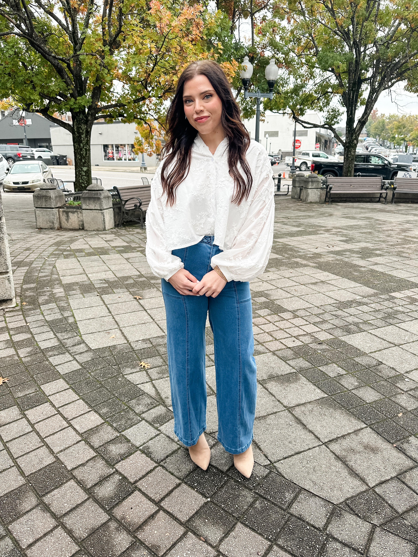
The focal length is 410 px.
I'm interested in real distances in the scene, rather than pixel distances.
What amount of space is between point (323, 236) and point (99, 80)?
21.0ft

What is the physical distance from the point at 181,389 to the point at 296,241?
6.60 m

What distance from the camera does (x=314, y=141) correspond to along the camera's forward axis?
6556cm

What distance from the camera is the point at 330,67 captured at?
1446 centimetres

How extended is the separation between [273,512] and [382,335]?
254 cm

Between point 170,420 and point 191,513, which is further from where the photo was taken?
point 170,420

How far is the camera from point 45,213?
9.35 m

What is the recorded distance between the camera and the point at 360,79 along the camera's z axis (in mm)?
15539

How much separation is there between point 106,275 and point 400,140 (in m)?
75.9

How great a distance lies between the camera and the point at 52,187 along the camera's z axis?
30.1ft

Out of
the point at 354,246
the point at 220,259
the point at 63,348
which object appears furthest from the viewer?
the point at 354,246

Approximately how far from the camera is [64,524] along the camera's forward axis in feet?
6.61

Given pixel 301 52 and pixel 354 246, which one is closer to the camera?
pixel 354 246

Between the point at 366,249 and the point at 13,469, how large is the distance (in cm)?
693

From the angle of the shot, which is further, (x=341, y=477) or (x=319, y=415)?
(x=319, y=415)

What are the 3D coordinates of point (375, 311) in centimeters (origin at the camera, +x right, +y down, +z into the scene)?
(191, 38, 473)

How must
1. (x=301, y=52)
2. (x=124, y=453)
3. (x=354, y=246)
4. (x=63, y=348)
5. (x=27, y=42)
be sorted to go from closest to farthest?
(x=124, y=453) → (x=63, y=348) → (x=354, y=246) → (x=27, y=42) → (x=301, y=52)

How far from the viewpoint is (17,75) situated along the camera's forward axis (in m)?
9.30

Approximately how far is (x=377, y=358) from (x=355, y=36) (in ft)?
46.0

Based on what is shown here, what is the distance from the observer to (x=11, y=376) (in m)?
3.33

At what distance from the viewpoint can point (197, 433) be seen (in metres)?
2.34

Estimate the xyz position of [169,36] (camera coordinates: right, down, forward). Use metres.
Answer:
(-0.90, -5.51, 9.37)

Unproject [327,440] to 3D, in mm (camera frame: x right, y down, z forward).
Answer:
(751, 1024, 2600)
